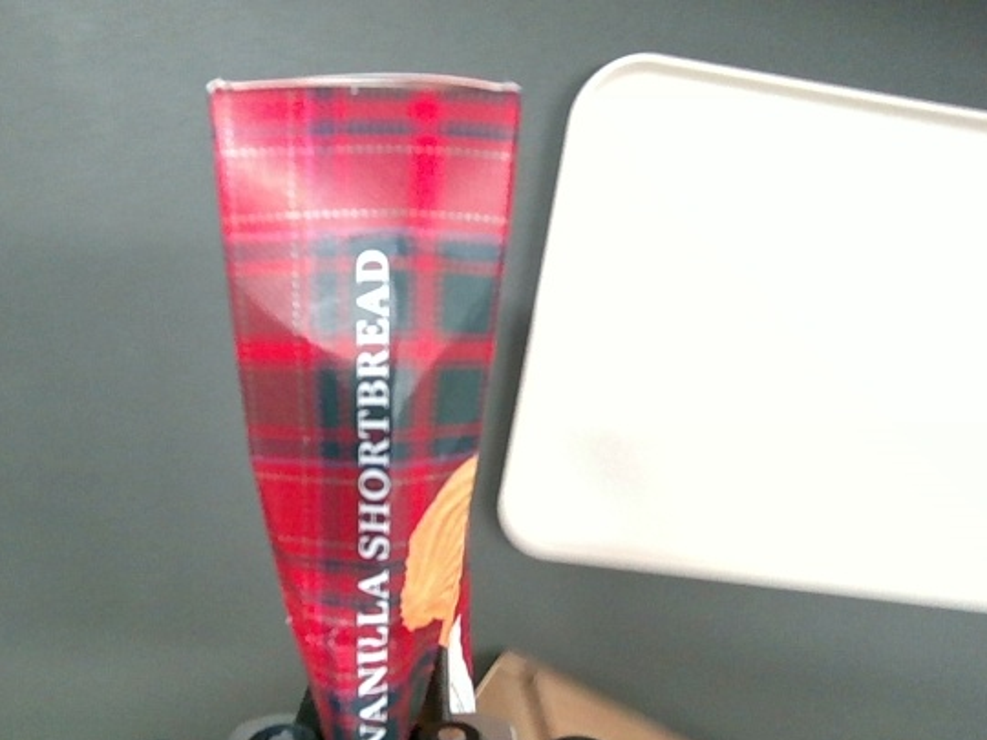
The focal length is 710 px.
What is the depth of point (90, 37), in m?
0.336
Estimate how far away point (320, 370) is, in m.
0.088
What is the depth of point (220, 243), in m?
0.366
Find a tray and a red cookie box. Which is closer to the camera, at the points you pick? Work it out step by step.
Tray: pixel (790, 349), depth: about 38.7 cm
Red cookie box: pixel (370, 404), depth: about 8.9 cm
Depths: 8.9 < 38.7
Closer to the camera: red cookie box
